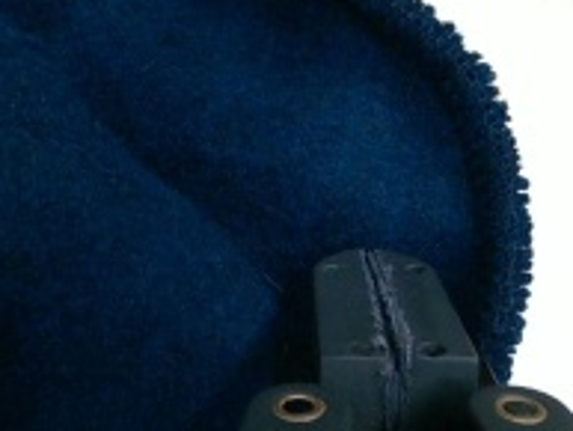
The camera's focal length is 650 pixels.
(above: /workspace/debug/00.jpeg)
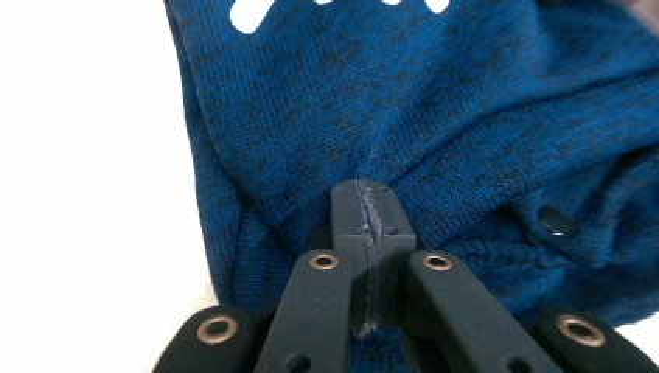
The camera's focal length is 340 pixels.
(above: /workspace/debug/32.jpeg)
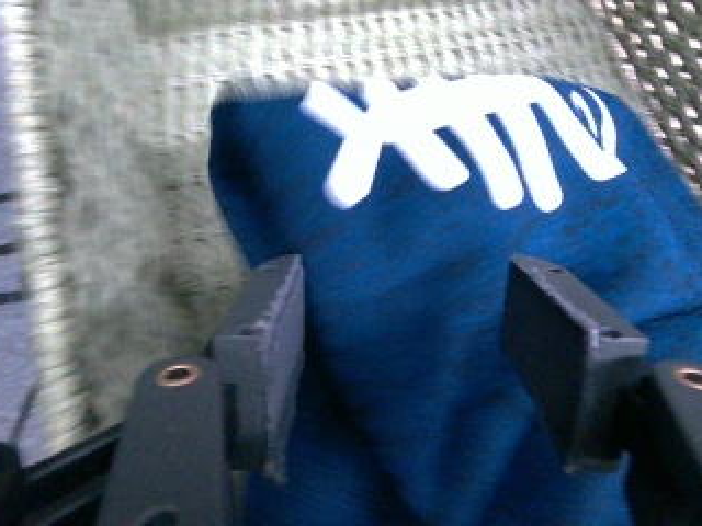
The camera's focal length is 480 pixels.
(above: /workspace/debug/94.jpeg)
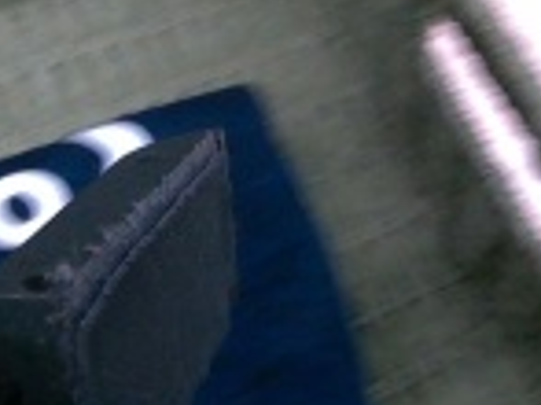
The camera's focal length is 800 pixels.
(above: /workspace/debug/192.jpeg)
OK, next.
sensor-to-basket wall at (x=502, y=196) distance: 20cm
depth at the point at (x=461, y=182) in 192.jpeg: 22cm
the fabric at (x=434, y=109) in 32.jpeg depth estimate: 14cm
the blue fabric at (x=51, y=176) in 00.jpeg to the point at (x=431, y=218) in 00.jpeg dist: 6cm
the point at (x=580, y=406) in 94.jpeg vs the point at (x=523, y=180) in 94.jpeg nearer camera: the point at (x=580, y=406) in 94.jpeg
